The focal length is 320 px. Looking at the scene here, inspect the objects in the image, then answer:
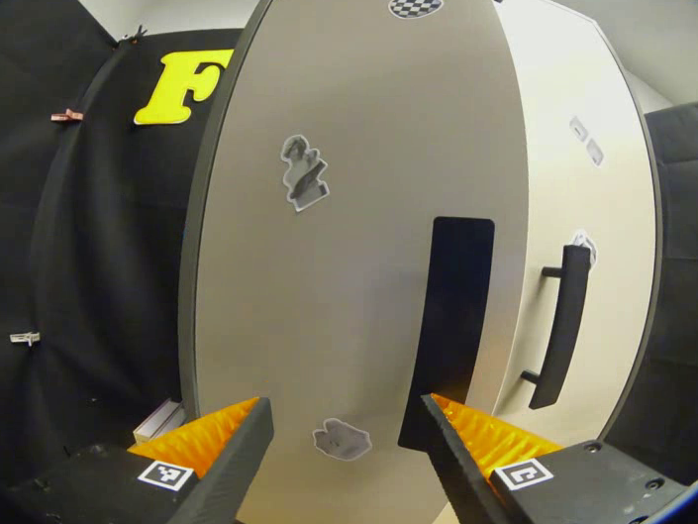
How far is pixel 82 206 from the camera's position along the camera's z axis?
64.0cm

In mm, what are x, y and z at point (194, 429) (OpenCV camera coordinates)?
(-62, 78, 101)

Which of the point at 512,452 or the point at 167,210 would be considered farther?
the point at 167,210

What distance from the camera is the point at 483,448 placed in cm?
9.0

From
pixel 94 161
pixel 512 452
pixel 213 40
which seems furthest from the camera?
pixel 213 40

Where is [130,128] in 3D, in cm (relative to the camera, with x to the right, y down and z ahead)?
(-63.6, -43.4, 67.8)

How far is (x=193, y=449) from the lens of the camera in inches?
3.40

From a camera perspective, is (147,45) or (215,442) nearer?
(215,442)

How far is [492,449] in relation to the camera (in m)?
0.088

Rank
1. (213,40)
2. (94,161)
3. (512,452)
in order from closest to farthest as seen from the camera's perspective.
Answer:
1. (512,452)
2. (94,161)
3. (213,40)

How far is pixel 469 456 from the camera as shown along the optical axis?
0.086 m

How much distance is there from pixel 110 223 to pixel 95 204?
0.277 feet

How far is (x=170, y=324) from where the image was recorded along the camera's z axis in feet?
2.392

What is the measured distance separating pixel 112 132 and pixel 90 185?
0.192 meters

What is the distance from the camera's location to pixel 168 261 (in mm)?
728

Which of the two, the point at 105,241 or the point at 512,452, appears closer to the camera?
the point at 512,452

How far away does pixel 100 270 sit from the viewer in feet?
2.185

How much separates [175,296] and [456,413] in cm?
79.0

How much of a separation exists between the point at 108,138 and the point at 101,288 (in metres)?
0.493

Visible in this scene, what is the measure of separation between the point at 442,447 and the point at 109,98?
1.162m

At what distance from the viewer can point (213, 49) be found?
2.416 feet

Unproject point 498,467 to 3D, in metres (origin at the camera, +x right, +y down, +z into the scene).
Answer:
(0.049, 0.077, 0.075)

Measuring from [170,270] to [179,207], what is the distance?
0.189 meters
